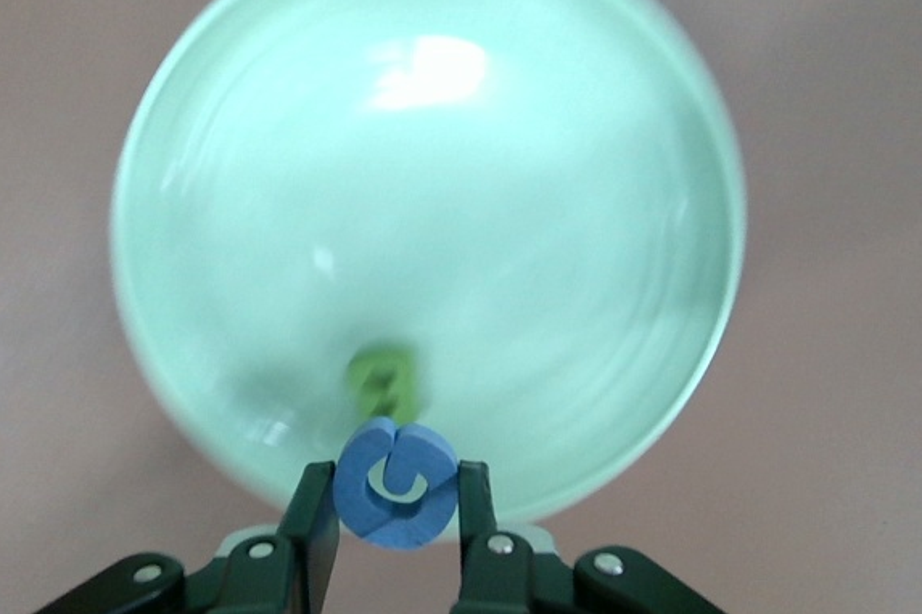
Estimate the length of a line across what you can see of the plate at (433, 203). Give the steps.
Actual span ≈ 19.4 cm
Edge pixels: (113, 193), (744, 236)
Span in pixels = √((744 − 113)² + (236 − 193)²) = 632 px
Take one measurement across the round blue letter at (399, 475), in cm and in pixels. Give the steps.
Actual span ≈ 2.9 cm
Edge pixels: (384, 547), (410, 424)
Span in pixels = √((410 − 384)² + (547 − 424)²) = 126 px
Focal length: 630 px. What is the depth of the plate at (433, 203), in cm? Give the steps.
Depth = focal length × actual span / span in pixels = 630 × 19.4 / 632 = 19.3 cm
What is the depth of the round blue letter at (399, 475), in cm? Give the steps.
Depth = focal length × actual span / span in pixels = 630 × 2.9 / 126 = 14.5 cm
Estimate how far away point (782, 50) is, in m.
0.206
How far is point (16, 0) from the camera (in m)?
0.200
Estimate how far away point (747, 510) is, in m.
0.251
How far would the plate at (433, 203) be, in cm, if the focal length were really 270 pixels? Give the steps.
Depth = focal length × actual span / span in pixels = 270 × 19.4 / 632 = 8.3 cm
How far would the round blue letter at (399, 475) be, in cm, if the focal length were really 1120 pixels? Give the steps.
Depth = focal length × actual span / span in pixels = 1120 × 2.9 / 126 = 25.8 cm
